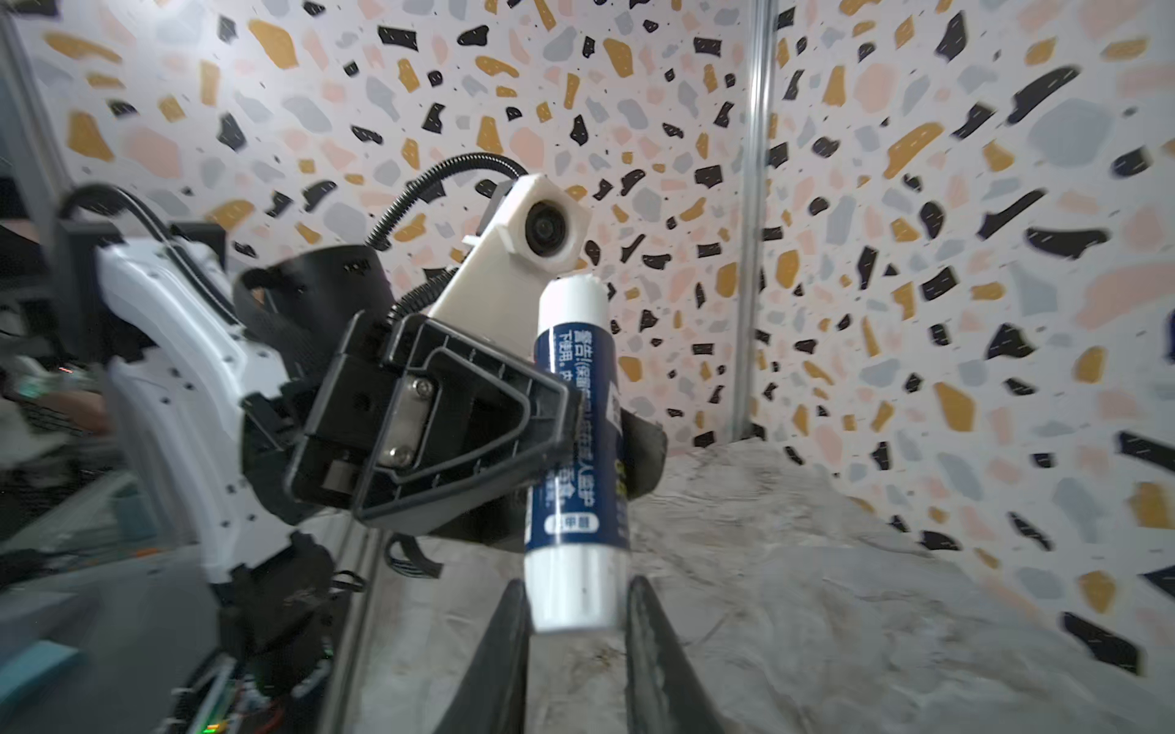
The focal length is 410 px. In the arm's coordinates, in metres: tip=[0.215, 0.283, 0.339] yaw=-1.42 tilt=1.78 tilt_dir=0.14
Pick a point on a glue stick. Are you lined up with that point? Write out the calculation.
Glue stick: pixel (600, 459)
Spot straight below the gripper: (573, 598)
Offset right in the image ~ 0.007 m
Offset up in the image ~ 0.011 m
Image right, in the arm's axes = (cos(yaw), sin(yaw)) = (cos(-1.42), sin(-1.42)) = (0.150, -0.989)
Image up, in the arm's axes = (-sin(yaw), cos(yaw)) = (0.989, 0.150)
Move = offset right * image right + offset up * image up = 0.007 * (0.150, -0.989) + 0.011 * (0.989, 0.150) = (0.012, -0.005) m
New position = tip + move = (0.215, 0.283) + (0.012, -0.005) = (0.227, 0.278) m
Length of the move = sqrt(0.012**2 + (-0.005)**2) = 0.013 m
Lined up (within 0.02 m)? 0.013 < 0.02, so yes
